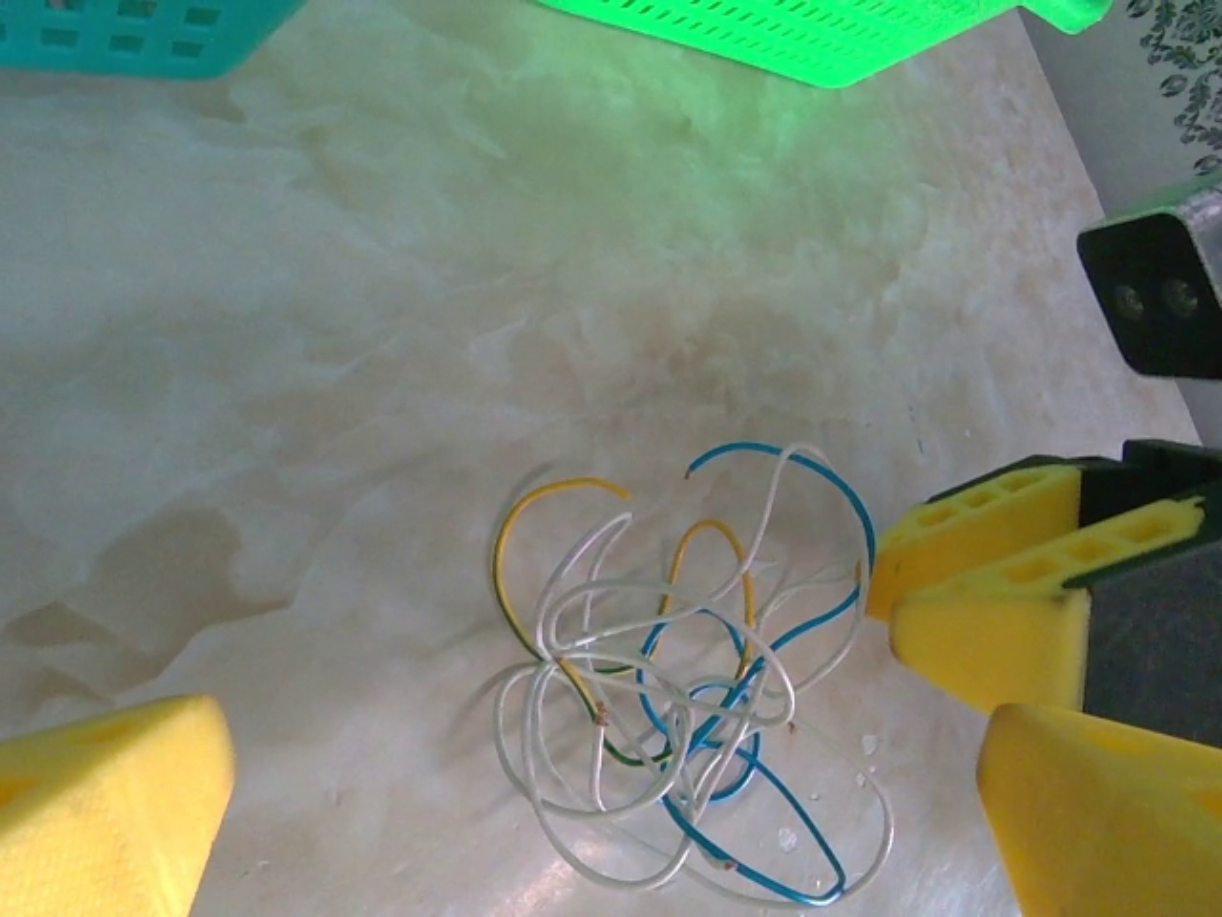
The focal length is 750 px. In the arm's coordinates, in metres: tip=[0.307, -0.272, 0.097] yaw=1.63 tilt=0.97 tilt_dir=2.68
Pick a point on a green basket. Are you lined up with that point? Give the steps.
Green basket: pixel (821, 42)
Where the gripper would land if lowered straight down: (373, 733)
Gap right in the image: about 0.124 m
Gap up in the image: about 0.236 m
Image right, in the arm's axes = (cos(yaw), sin(yaw)) = (cos(1.63), sin(1.63)) = (-0.059, 0.998)
Image up, in the arm's axes = (-sin(yaw), cos(yaw)) = (-0.998, -0.059)
Move = gap right * image right + gap up * image up = 0.124 * (-0.059, 0.998) + 0.236 * (-0.998, -0.059) = (-0.243, 0.110) m
Goal = tip + move = (0.307, -0.272) + (-0.243, 0.110) = (0.064, -0.162) m
Distance to move = sqrt((-0.243)^2 + 0.110^2) = 0.267 m
Lined up (within 0.02 m)? 0.267 >= 0.02, so no
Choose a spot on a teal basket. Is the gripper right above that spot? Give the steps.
Teal basket: pixel (180, 39)
Where the gripper would land if lowered straight down: (373, 733)
Gap right in the image: about -0.062 m
Gap up in the image: about 0.126 m
Image right, in the arm's axes = (cos(yaw), sin(yaw)) = (cos(1.63), sin(1.63)) = (-0.059, 0.998)
Image up, in the arm's axes = (-sin(yaw), cos(yaw)) = (-0.998, -0.059)
Move = gap right * image right + gap up * image up = -0.062 * (-0.059, 0.998) + 0.126 * (-0.998, -0.059) = (-0.122, -0.069) m
Goal = tip + move = (0.307, -0.272) + (-0.122, -0.069) = (0.185, -0.341) m
Distance to move = sqrt((-0.122)^2 + (-0.069)^2) = 0.140 m
Lined up (within 0.02 m)? 0.140 >= 0.02, so no
